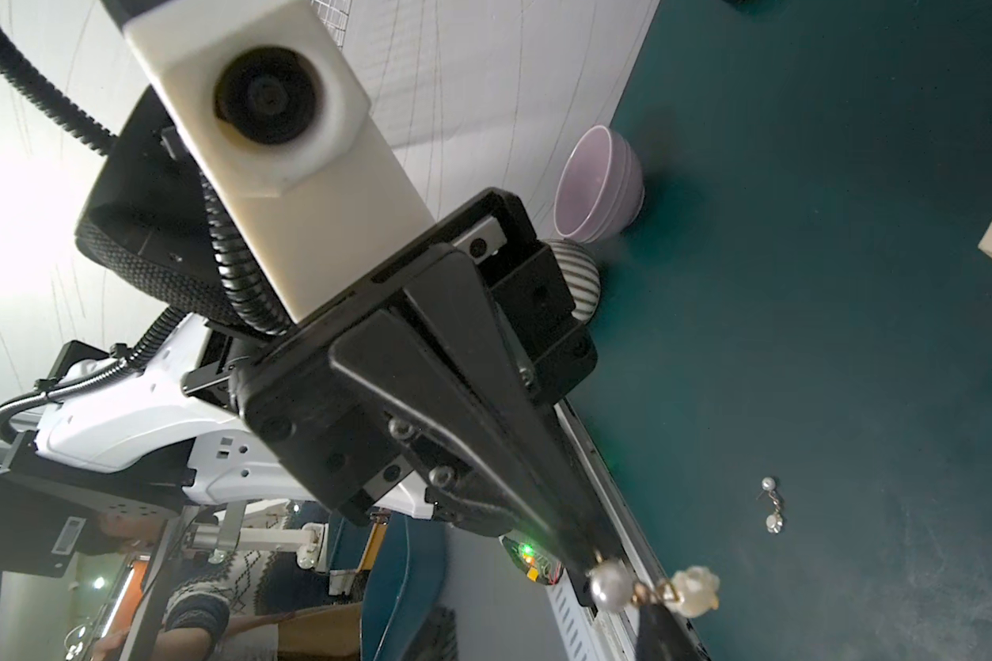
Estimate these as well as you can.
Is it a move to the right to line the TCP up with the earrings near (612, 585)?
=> Yep.
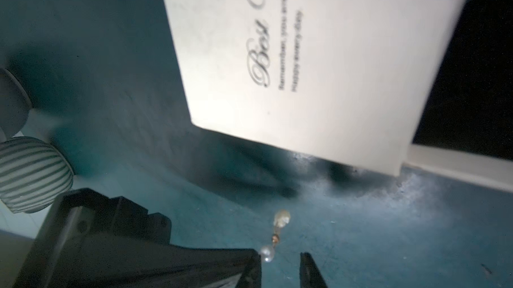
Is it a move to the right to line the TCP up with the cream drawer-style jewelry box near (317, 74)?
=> Yep.
